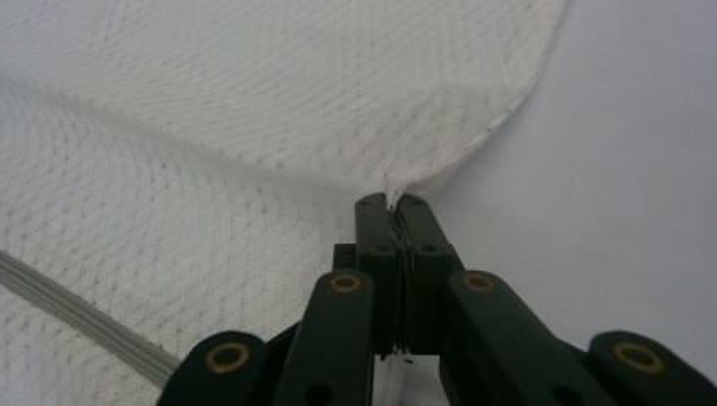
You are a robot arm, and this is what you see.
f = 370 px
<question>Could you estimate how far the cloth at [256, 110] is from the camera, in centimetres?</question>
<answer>16.3 cm</answer>
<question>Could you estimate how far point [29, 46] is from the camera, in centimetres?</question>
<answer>18.3 cm</answer>
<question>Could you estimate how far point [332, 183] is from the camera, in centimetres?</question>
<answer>12.7 cm</answer>
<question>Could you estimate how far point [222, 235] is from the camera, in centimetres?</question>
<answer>12.9 cm</answer>
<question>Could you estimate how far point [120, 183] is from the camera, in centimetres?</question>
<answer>14.7 cm</answer>
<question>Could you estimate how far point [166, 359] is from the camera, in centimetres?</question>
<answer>10.2 cm</answer>
